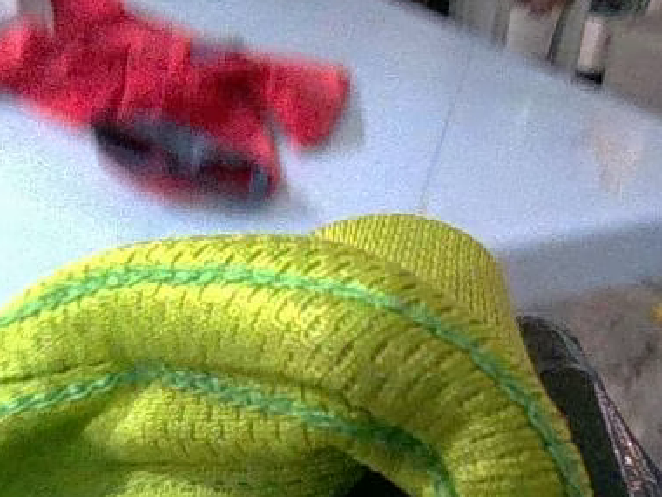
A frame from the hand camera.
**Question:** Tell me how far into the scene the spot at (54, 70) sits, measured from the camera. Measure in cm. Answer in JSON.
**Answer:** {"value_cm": 47.4}

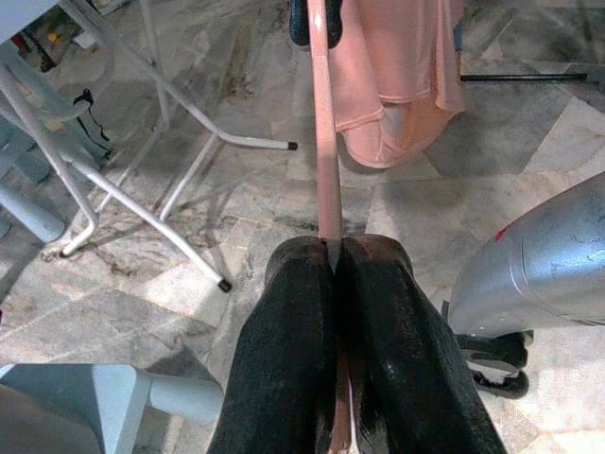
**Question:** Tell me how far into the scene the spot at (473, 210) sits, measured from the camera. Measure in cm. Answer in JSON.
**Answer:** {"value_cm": 96.4}

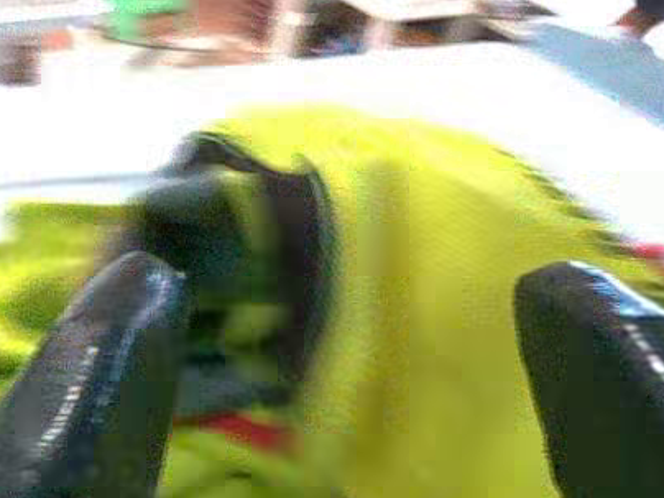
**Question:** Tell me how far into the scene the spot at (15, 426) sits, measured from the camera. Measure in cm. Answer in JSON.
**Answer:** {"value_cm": 6.0}

